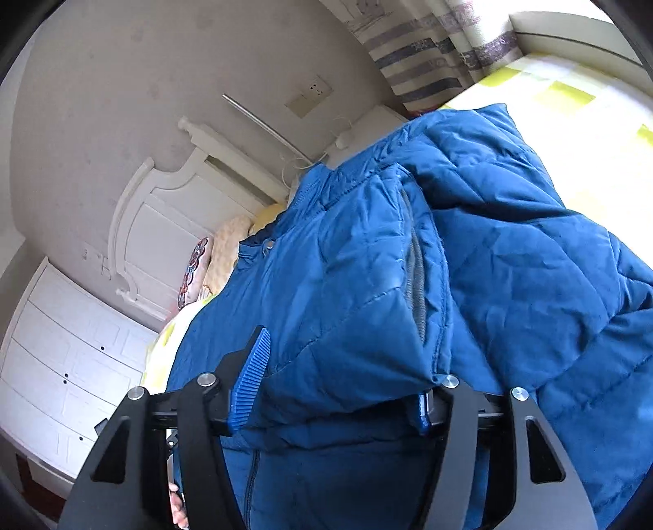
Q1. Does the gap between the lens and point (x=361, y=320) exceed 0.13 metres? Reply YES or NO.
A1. NO

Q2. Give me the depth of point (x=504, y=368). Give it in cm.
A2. 7.6 centimetres, roughly.

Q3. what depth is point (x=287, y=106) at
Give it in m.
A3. The depth is 0.823 metres.

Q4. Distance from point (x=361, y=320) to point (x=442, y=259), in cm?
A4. Close to 4.6 centimetres.

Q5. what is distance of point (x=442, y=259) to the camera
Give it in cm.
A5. 9.9 centimetres, roughly.

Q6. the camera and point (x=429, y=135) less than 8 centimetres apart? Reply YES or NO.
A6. NO

